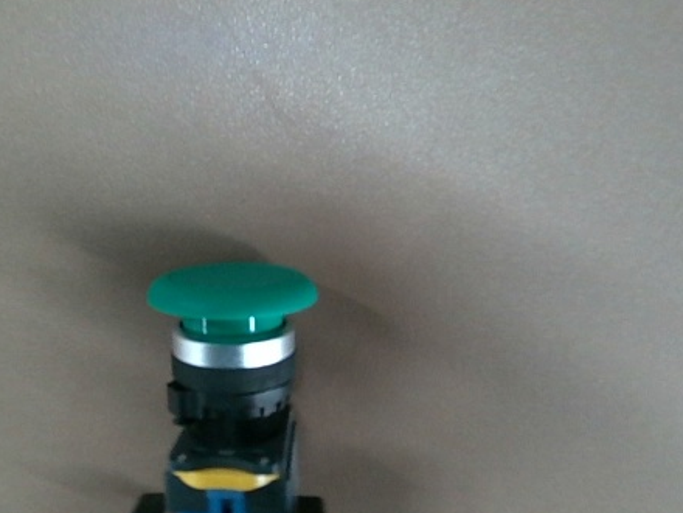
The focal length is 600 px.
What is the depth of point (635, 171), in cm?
14.5
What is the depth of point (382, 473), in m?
0.170
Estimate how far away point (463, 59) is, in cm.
14.1
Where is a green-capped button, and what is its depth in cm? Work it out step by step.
Position in the image: (219, 300)
Endpoints: (148, 301), (315, 301)
Apparent size = 315 - 148 = 167 px
Real size ≈ 3.7 cm
Distance = focal length * real size / apparent size = 600 * 3.7 / 167 = 13.3 cm
